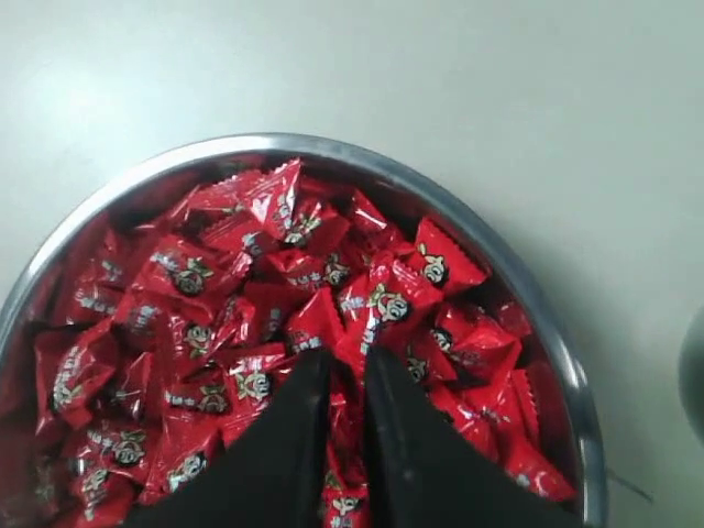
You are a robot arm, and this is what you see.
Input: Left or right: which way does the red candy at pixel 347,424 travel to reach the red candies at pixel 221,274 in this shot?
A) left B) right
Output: A
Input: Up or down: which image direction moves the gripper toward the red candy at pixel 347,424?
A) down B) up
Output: A
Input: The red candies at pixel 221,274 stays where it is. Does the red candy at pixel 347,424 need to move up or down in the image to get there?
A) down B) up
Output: B
